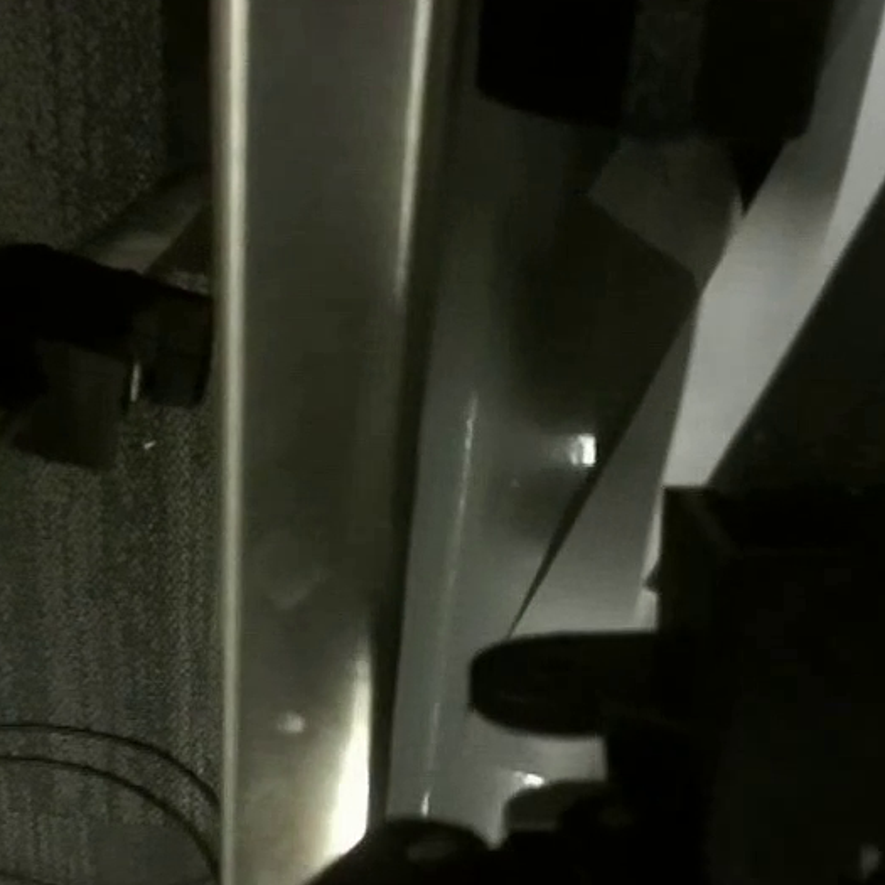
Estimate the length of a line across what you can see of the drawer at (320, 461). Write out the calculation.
Real size ≈ 1.7 cm
Edge pixels: (221, 461), (407, 461)
Size in pixels = 407 − 221 = 186 px
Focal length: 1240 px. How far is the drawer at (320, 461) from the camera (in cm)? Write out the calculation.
Depth = focal length × real size / size in pixels = 1240 × 1.7 / 186 = 11.3 cm
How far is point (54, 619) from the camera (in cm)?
105.0
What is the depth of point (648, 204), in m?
0.171
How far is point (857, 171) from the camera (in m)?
0.166
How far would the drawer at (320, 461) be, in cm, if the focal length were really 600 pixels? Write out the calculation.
Depth = focal length × real size / size in pixels = 600 × 1.7 / 186 = 5.5 cm
